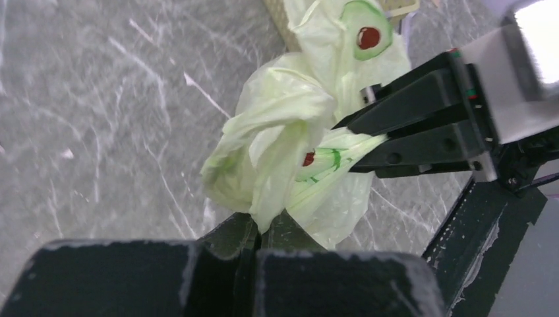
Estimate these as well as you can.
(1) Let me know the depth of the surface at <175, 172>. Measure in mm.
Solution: Looks like 366 millimetres.
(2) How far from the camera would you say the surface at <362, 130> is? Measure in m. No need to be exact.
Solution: Around 0.19 metres.
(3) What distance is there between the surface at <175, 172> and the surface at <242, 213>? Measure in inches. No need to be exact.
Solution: Close to 11 inches.
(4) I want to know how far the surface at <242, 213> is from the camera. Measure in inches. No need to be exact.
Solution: That's 4 inches.
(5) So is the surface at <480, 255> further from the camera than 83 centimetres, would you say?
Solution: no
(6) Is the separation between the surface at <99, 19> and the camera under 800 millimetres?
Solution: yes
